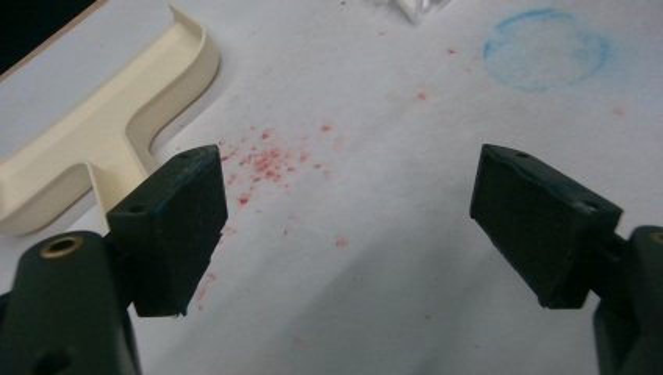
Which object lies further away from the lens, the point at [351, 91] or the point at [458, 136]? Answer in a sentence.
Seen from the camera, of the point at [351, 91] and the point at [458, 136] the further one is the point at [351, 91].
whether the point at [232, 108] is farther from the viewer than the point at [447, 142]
yep
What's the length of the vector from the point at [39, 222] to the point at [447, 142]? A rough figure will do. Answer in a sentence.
Measured point to point, the point at [39, 222] and the point at [447, 142] are 218 mm apart.
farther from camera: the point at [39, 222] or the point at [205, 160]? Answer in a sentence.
In this photo, of the point at [39, 222] and the point at [205, 160], the more distant one is the point at [39, 222].
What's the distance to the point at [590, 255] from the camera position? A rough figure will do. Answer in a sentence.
The point at [590, 255] has a depth from the camera of 68 mm.
